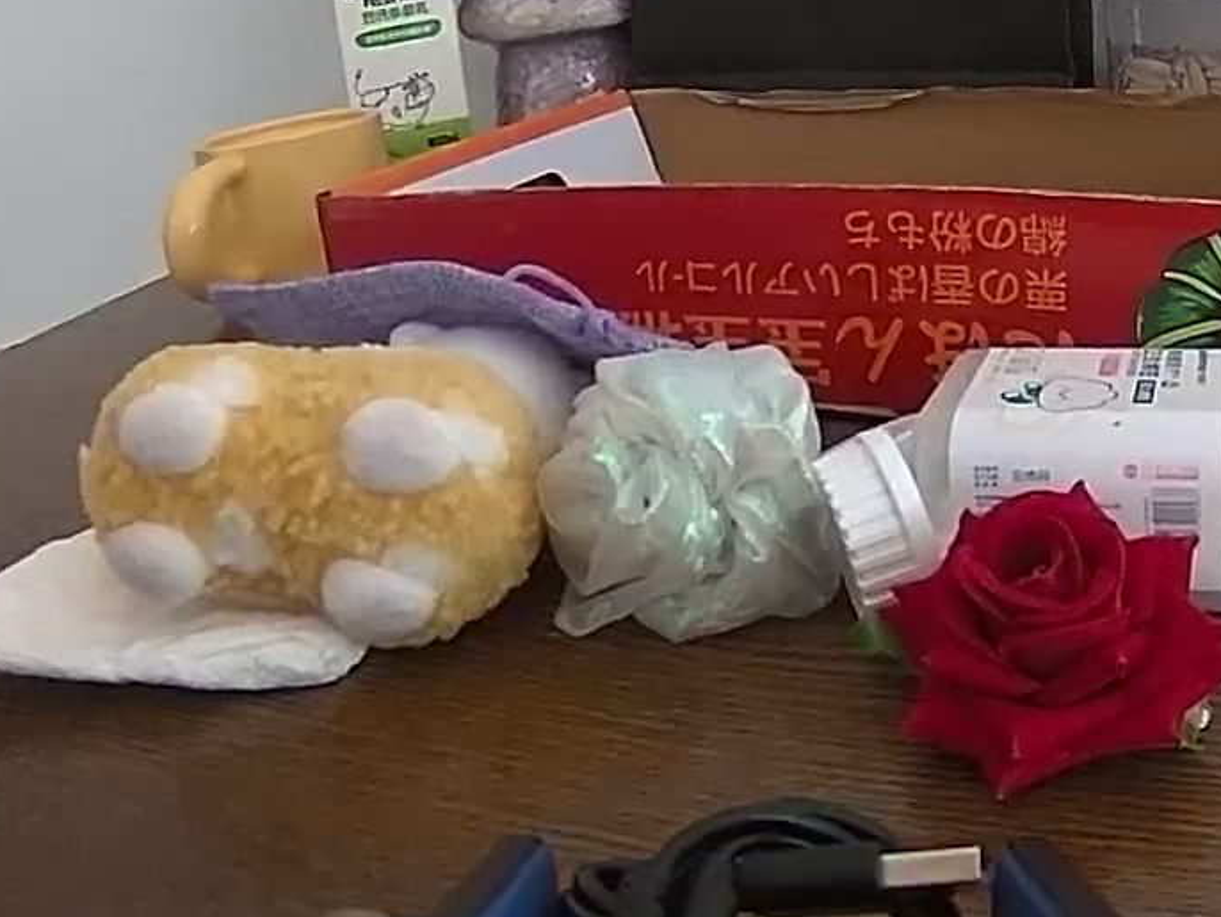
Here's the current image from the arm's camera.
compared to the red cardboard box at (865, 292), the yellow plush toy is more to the left in this shot.
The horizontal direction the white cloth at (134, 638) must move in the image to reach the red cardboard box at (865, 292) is right.
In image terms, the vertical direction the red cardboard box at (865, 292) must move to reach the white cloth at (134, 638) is down.
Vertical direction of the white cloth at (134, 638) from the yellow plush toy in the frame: down
